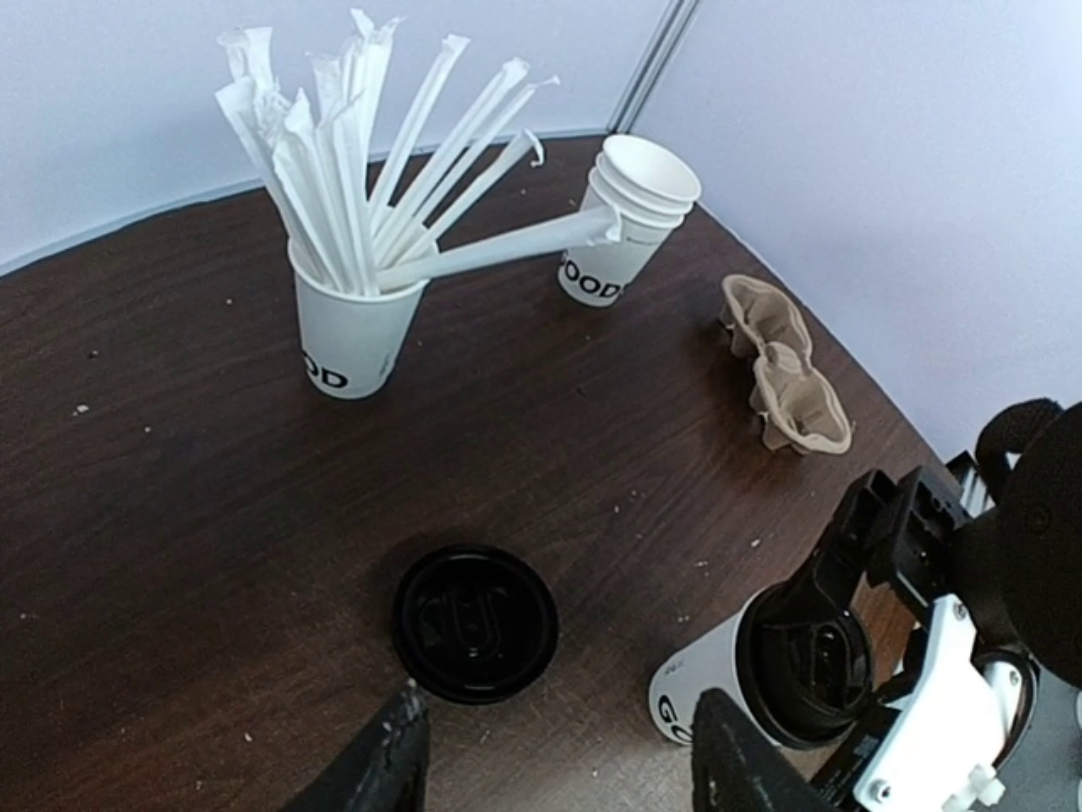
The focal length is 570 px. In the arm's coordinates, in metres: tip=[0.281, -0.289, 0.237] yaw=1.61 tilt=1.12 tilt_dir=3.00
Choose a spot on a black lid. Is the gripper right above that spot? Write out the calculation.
Black lid: pixel (475, 613)
Spot straight below the gripper: (416, 766)
Gap right in the picture ≈ 0.023 m
Gap up in the picture ≈ 0.088 m
Picture right, in the arm's axes = (cos(yaw), sin(yaw)) = (cos(1.61), sin(1.61)) = (-0.039, 0.999)
Picture up, in the arm's axes = (-sin(yaw), cos(yaw)) = (-0.999, -0.039)
Move = gap right × picture right + gap up × picture up = 0.023 × (-0.039, 0.999) + 0.088 × (-0.999, -0.039) = (-0.089, 0.020) m
Target = tip + move = (0.281, -0.289) + (-0.089, 0.020) = (0.192, -0.269) m
Length of the move = √((-0.089)² + 0.020²) = 0.091 m
Lined up (within 0.02 m)? 0.091 ≥ 0.02, so no
